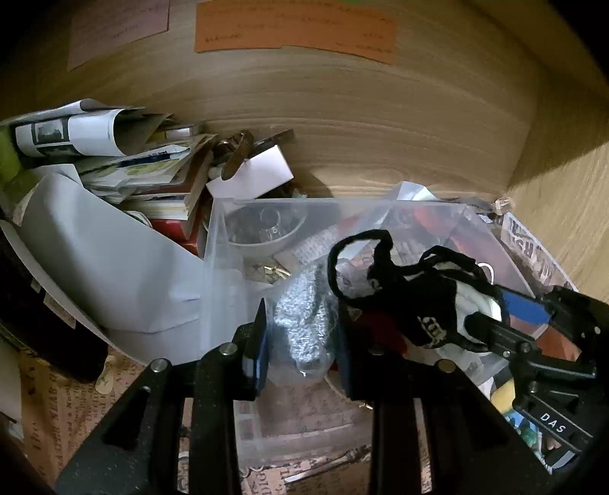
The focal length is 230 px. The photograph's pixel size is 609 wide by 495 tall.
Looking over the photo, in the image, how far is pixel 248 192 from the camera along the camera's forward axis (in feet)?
0.64

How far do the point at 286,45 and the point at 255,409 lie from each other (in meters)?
0.31

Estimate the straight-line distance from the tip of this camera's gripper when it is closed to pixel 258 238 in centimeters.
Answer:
9.0

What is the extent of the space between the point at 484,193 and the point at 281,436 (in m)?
0.46

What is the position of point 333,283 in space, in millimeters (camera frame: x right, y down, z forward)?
(14, 19, 116)

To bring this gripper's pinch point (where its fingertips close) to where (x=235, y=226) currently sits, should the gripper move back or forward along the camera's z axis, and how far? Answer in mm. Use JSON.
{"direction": "forward", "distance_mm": 53}

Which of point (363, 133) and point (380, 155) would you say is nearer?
point (363, 133)

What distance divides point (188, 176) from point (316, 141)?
15.0cm

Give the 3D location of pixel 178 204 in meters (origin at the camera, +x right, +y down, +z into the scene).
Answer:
(-0.095, -0.031, 0.157)

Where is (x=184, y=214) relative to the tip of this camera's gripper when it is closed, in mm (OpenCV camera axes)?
(-93, -59, 33)

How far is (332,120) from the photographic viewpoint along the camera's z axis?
0.755 feet

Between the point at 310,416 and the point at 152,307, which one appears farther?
the point at 152,307

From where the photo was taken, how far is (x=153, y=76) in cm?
15.4

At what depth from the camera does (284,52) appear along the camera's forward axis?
0.556 feet

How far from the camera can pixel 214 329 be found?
3.86 inches

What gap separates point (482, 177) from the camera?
30.4 centimetres

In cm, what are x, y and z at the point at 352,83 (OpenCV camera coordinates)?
(5.0, -17.2, 20.0)

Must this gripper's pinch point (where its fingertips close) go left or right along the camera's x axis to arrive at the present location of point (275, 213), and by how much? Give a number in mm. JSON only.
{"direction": "left", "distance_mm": 23}

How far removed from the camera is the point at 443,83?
0.20m

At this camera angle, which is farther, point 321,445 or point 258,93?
point 258,93

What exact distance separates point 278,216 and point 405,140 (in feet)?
0.64

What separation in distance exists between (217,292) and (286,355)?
0.159 feet

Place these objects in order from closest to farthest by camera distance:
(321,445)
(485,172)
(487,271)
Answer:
1. (321,445)
2. (487,271)
3. (485,172)

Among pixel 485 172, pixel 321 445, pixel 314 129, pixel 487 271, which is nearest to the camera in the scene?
pixel 321 445

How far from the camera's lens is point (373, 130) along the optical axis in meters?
0.24

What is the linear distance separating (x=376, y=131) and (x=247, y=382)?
0.27 m

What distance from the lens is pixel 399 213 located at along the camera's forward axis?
201 millimetres
